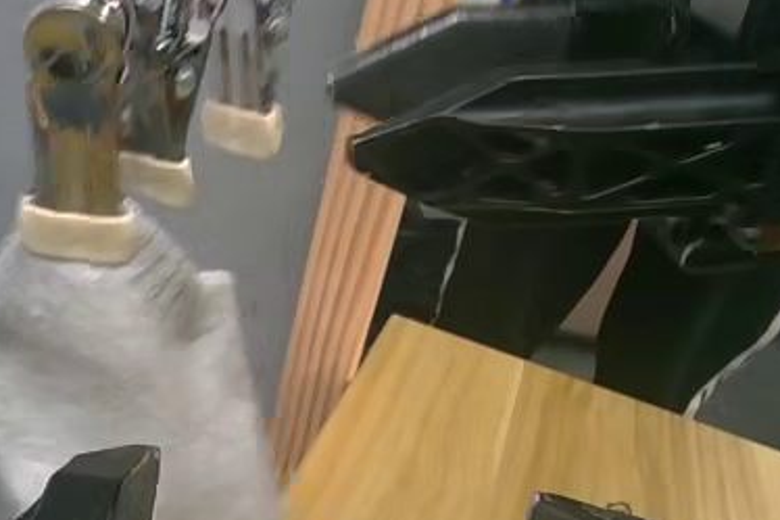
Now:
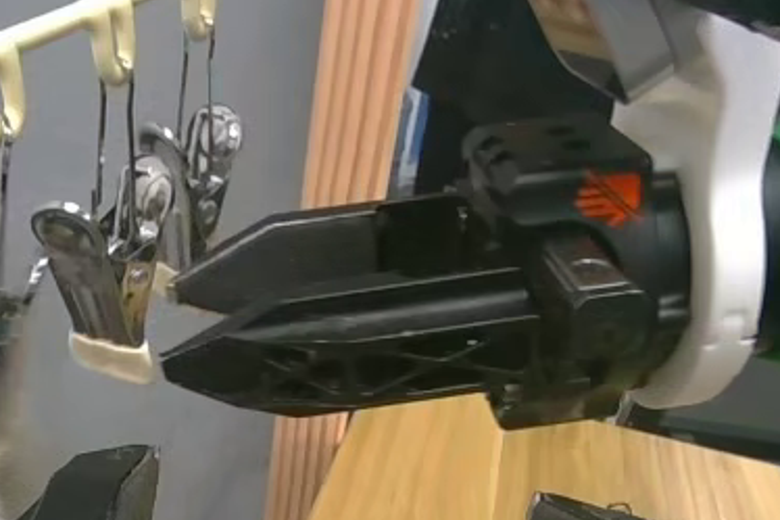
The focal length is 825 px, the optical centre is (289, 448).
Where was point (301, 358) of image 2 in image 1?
moved
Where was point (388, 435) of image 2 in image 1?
[401, 377]
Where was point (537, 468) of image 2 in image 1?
[548, 426]
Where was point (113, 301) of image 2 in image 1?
[137, 109]
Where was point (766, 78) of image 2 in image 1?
out of view
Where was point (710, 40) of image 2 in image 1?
out of view
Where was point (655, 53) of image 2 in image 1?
out of view
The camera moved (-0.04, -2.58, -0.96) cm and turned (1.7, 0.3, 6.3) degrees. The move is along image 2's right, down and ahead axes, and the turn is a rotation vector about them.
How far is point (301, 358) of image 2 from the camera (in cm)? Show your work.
Match in image 1: it moved, so can't triangulate
Depth by eye ≈ 14.5 cm
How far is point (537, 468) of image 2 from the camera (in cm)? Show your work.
Match in image 1: (548, 426)
Lens distortion: small
With the camera's turn undone = (548, 426) rotated by (-1.7, -0.3, -6.3) degrees = (540, 422)
Disparity in y = 422 − 468 = -46 px
Pixels from centre = 422 − 448 = -26 px
Depth = (focal length × move down − pixels from centre × move ahead) / disparity = (825 × (-2.58) − (-26) × (-0.96)) / (-46) = (-2128.5 − 24.96) / (-46) = -2153.46 / (-46) = 46.8 cm
